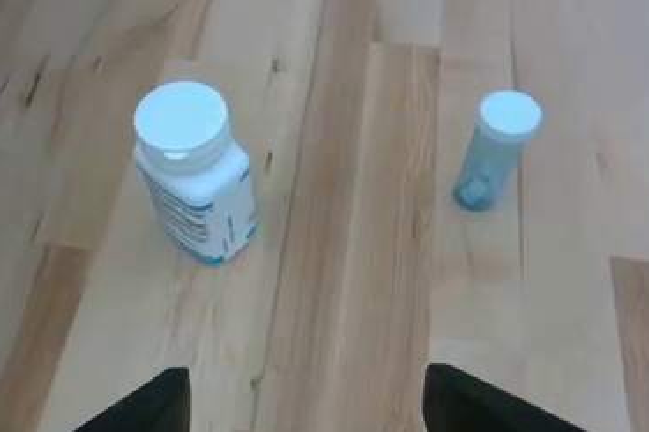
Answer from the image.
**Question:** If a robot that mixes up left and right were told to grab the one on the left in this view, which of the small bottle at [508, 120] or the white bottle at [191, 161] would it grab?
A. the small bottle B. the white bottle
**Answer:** A

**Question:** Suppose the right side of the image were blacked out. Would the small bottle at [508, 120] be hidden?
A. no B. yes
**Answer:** B

